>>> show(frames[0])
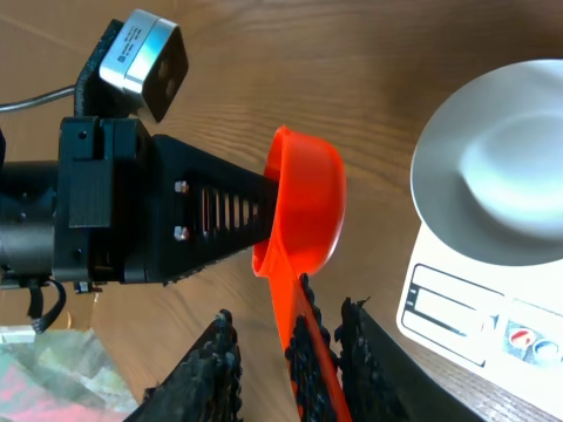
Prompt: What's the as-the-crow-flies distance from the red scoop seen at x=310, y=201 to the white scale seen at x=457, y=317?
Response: Roughly 20 cm

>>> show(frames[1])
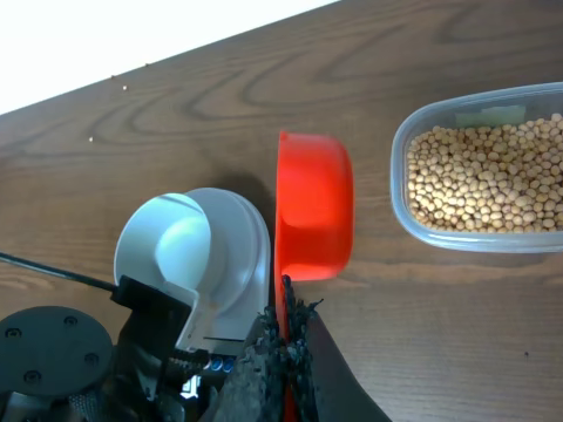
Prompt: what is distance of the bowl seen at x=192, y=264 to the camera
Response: Roughly 40 cm

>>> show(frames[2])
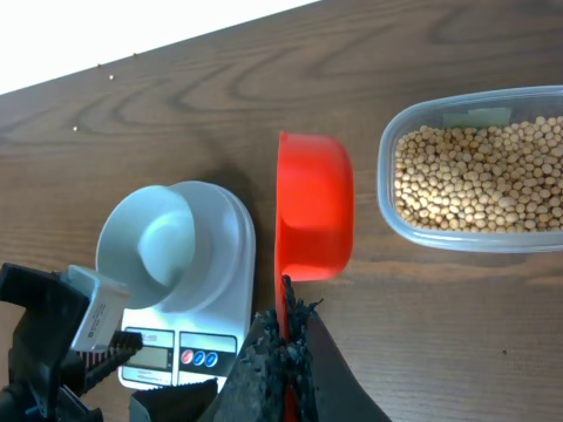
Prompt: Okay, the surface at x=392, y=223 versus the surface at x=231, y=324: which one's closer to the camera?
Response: The surface at x=392, y=223

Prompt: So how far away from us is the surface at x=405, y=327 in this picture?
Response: Roughly 33 cm

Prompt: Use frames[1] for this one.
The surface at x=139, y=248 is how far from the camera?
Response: Roughly 40 cm

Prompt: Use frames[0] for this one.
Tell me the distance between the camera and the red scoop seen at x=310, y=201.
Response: Roughly 15 cm

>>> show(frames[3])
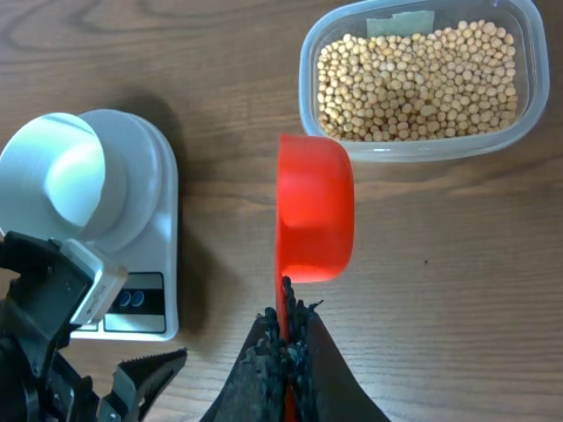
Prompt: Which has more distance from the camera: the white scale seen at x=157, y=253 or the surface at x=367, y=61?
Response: The white scale seen at x=157, y=253

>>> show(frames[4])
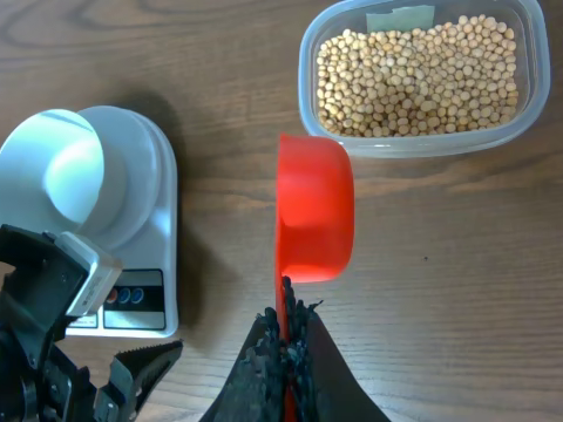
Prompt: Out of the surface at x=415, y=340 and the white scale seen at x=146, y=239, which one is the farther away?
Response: The white scale seen at x=146, y=239

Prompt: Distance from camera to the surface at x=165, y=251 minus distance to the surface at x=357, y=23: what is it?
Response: Roughly 6 cm

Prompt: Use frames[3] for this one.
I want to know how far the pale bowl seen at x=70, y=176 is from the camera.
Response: Roughly 36 cm

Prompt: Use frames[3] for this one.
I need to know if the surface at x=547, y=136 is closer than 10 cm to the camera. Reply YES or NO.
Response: NO

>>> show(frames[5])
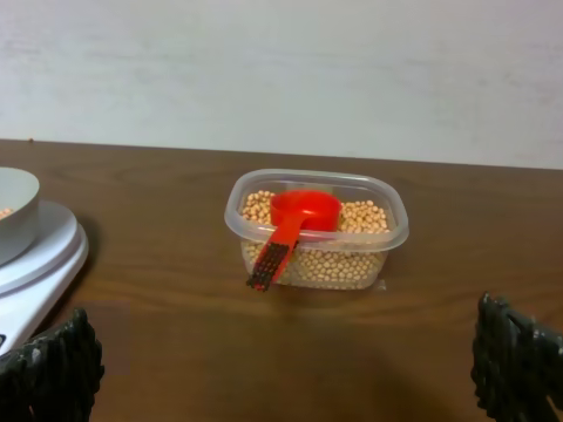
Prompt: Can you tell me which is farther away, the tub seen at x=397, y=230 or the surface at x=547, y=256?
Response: The surface at x=547, y=256

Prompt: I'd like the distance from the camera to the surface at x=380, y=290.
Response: Roughly 35 cm

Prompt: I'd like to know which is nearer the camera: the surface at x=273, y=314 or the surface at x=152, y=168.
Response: The surface at x=273, y=314

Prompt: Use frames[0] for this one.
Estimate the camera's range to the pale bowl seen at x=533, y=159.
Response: Roughly 25 cm

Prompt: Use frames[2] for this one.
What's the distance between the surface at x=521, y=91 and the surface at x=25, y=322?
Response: Roughly 37 cm

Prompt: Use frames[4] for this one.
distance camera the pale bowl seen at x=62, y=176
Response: Roughly 36 cm

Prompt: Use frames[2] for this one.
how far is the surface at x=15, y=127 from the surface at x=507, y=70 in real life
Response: Roughly 75 cm

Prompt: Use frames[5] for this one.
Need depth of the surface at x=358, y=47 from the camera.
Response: Roughly 54 cm

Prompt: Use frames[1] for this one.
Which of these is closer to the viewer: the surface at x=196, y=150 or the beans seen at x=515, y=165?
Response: The beans seen at x=515, y=165

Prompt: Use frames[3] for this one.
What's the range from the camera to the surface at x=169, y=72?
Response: Roughly 40 cm

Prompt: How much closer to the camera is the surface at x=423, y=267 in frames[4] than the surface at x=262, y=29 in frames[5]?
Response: 22 cm

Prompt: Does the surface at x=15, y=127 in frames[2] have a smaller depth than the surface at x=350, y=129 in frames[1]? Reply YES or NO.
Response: NO

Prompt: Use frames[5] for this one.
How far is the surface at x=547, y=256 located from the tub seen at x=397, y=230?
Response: Roughly 22 cm

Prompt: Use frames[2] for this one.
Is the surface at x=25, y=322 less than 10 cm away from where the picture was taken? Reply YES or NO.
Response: NO

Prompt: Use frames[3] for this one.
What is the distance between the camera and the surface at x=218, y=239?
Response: Roughly 36 cm

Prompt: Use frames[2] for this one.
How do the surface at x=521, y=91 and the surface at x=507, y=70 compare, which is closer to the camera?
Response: The surface at x=521, y=91

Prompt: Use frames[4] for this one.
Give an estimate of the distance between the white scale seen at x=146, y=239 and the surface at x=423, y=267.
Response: Roughly 24 cm

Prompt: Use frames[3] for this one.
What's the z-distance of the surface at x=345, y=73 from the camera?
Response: Roughly 29 cm

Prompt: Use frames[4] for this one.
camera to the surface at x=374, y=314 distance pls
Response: Roughly 31 cm

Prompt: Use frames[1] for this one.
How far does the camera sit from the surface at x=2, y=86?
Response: Roughly 67 cm

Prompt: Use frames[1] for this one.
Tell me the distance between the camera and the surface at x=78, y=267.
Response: Roughly 53 cm

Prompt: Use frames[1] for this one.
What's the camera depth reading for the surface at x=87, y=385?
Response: Roughly 18 cm

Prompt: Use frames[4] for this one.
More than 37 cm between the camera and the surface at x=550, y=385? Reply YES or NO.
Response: NO

